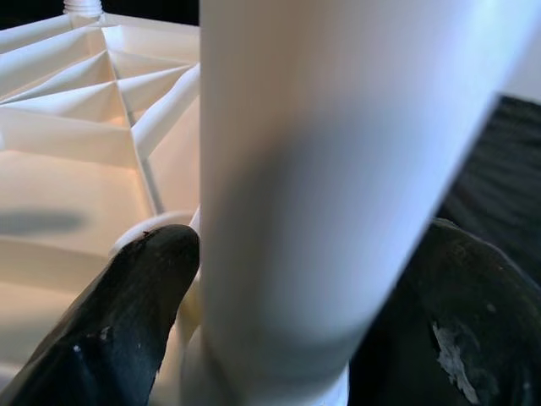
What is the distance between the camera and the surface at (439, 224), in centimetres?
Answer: 7.5
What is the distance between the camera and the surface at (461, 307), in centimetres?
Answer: 6.8
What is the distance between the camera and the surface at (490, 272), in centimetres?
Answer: 6.5
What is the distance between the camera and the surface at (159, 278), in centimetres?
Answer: 7.3
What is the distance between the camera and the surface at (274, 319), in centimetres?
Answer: 6.0
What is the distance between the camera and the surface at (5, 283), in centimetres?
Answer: 13.2
